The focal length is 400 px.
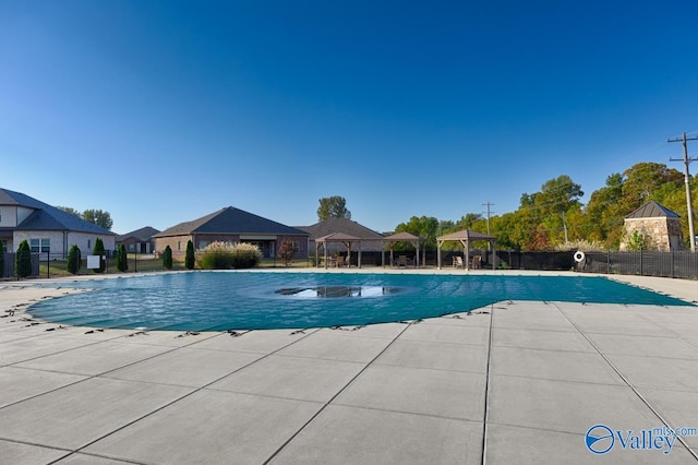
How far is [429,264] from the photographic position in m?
31.2

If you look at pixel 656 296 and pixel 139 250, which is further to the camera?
pixel 139 250

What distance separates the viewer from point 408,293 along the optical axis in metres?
13.5

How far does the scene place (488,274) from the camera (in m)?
22.3

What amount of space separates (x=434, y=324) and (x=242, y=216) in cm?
3548

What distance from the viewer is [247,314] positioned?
8.84 m

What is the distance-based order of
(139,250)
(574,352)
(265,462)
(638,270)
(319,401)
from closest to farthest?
(265,462) → (319,401) → (574,352) → (638,270) → (139,250)

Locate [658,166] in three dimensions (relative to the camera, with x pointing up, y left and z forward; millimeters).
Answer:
(7941, -37213, 48469)

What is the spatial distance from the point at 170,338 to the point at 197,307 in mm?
4013

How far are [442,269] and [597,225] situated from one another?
34214 millimetres

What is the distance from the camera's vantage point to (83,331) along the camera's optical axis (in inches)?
277

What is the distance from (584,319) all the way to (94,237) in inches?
1538

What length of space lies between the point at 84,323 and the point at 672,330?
1072 cm

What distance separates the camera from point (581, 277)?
19.8 metres

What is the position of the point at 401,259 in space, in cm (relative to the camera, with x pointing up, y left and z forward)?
(-205, -405, 3084)

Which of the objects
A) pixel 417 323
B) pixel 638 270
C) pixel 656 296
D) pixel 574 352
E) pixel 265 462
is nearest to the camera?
pixel 265 462

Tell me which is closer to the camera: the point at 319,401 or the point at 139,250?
the point at 319,401

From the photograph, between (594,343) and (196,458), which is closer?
(196,458)

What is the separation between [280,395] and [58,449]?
5.60 feet

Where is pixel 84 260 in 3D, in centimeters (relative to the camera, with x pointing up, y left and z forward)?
(-213, 2025, 3083)

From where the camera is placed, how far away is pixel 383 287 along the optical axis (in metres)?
15.7

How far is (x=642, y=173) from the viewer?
4934 cm

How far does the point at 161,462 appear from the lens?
2541 mm
